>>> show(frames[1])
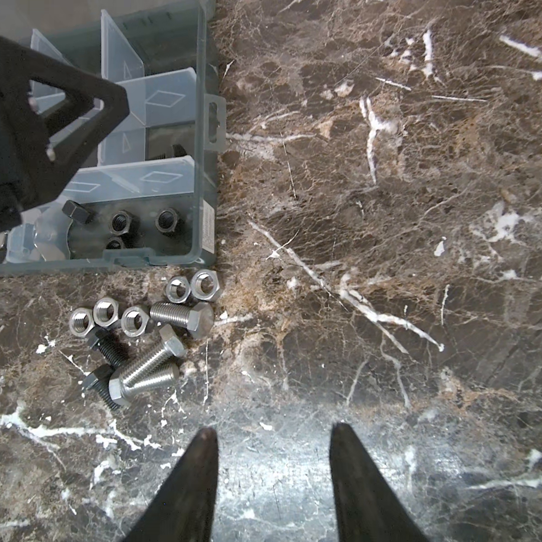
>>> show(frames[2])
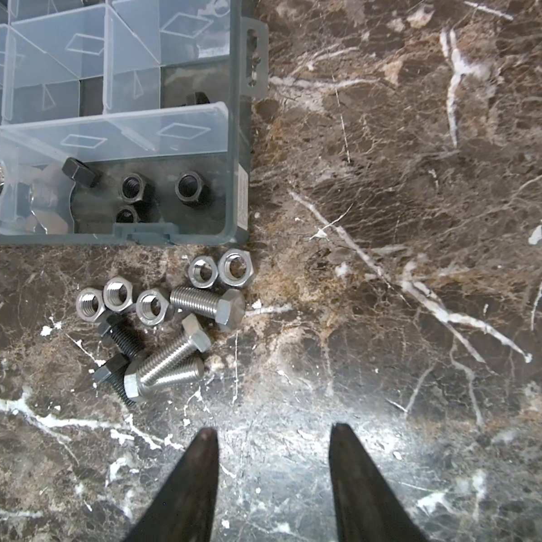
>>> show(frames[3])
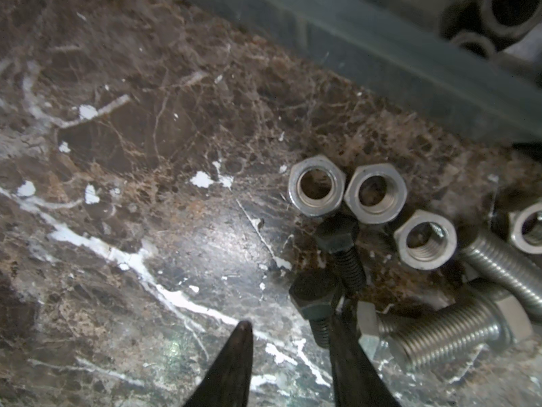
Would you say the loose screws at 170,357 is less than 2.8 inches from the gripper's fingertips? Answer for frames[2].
no
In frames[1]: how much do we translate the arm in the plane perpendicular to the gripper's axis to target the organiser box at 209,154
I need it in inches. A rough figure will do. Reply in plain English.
2 inches to the left and 2 inches up in the gripper's frame.
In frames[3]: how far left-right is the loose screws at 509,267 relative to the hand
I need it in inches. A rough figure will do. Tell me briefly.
Roughly 4 inches to the right.
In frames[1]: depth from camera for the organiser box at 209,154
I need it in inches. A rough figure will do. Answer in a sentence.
The depth is 9 inches.
